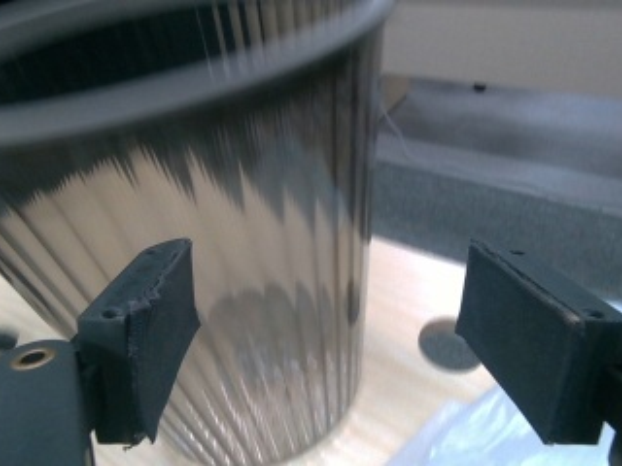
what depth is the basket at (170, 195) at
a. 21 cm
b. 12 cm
b
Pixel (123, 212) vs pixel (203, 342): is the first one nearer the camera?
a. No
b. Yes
b
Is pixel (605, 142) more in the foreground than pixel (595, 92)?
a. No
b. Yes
a
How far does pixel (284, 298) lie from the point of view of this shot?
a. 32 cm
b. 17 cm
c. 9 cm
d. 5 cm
b
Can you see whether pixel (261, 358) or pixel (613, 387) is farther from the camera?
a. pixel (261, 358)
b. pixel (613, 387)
a
